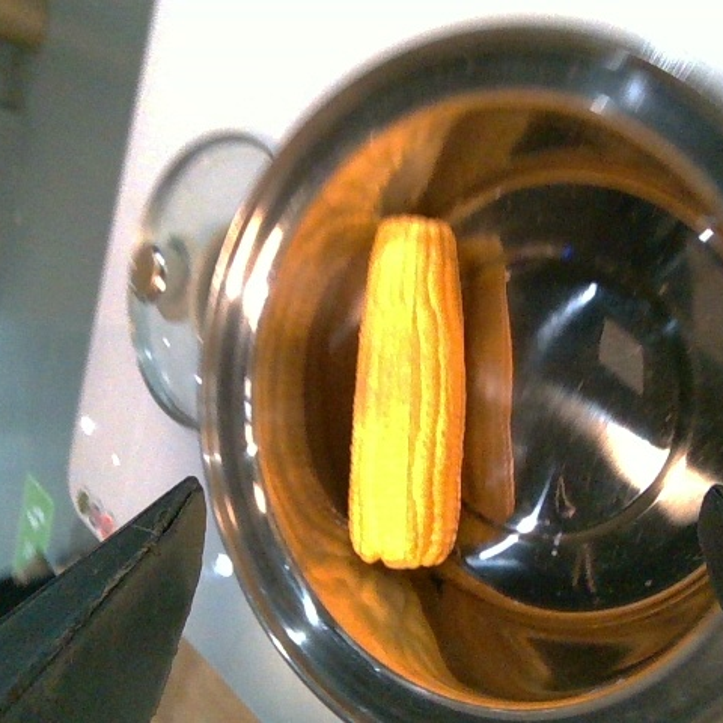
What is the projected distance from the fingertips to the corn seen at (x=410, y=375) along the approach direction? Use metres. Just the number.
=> 0.131
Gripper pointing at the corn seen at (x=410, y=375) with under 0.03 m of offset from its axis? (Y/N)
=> N
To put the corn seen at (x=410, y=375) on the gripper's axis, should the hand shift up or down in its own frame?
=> down
